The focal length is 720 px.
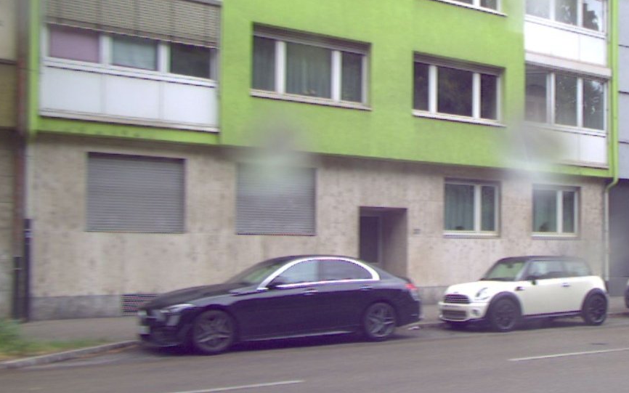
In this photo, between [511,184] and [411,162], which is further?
[511,184]

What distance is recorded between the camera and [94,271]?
48.3 feet

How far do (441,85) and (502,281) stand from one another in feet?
22.1

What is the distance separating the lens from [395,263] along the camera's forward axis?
17944 mm

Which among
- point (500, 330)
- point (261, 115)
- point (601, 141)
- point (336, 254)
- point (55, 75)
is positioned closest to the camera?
point (500, 330)

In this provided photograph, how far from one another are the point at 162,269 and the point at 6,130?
3778 mm

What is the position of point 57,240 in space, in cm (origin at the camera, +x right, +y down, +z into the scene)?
(-483, 82, 1445)

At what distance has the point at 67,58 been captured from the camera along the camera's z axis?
1451 cm

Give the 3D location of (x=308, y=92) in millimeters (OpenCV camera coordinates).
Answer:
(-98, -2294, 16776)

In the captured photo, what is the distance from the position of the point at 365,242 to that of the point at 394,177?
6.69ft

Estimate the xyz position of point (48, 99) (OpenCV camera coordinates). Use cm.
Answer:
(-490, -171, 1433)

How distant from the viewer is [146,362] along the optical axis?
1054cm

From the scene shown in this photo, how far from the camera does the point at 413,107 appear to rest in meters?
18.1

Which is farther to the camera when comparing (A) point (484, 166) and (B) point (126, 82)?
(A) point (484, 166)

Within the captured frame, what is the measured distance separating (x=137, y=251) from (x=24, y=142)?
2836 millimetres

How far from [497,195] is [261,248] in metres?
6.79

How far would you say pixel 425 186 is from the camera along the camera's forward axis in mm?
18006

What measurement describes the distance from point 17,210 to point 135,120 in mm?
2694

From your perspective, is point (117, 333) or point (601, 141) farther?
point (601, 141)

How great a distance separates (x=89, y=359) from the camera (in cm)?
1085

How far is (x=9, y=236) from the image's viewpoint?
46.5 ft

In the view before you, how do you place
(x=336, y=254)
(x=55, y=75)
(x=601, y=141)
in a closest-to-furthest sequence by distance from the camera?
1. (x=55, y=75)
2. (x=336, y=254)
3. (x=601, y=141)

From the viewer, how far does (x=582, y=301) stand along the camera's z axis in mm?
14167
